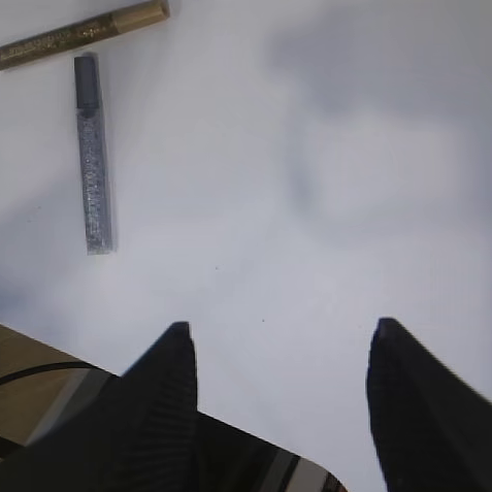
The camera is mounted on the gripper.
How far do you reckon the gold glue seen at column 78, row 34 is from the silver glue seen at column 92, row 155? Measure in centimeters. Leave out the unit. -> 8
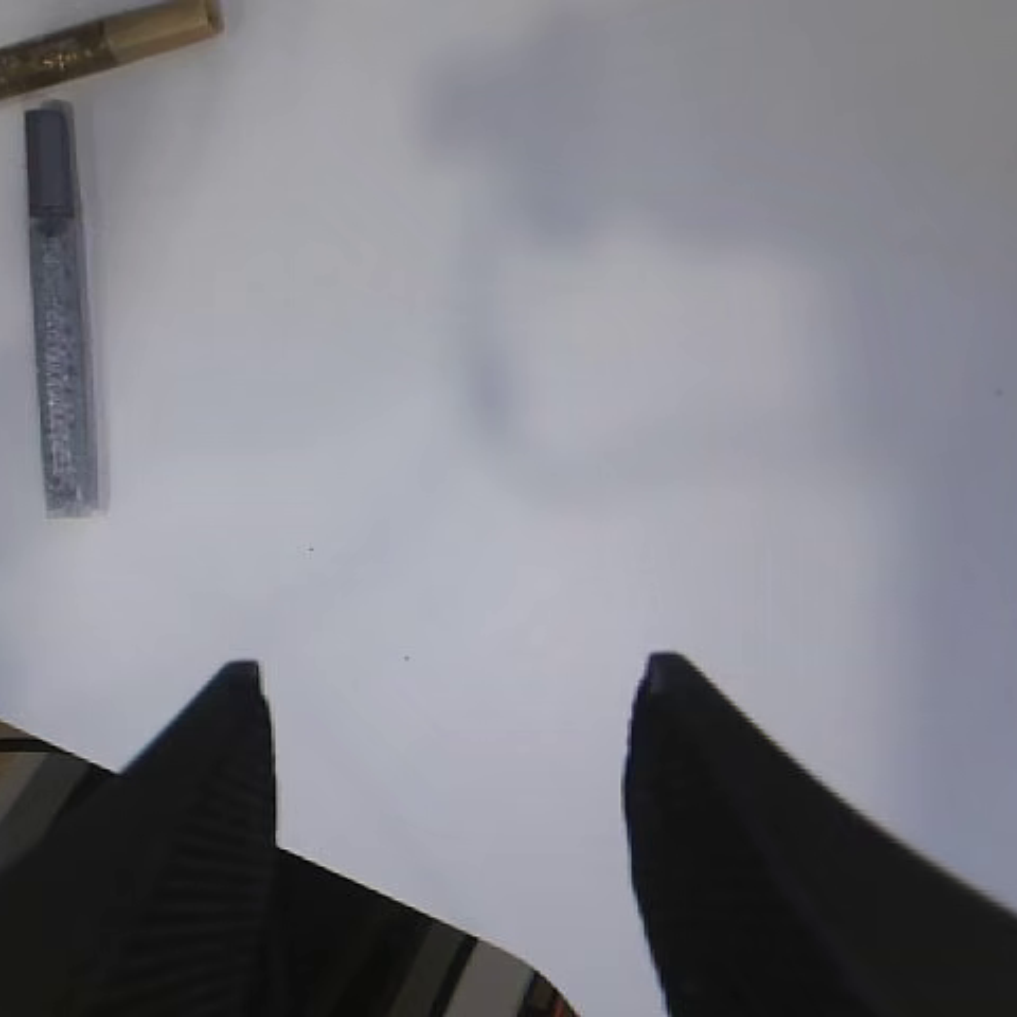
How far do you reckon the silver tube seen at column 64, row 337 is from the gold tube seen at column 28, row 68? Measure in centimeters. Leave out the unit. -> 8
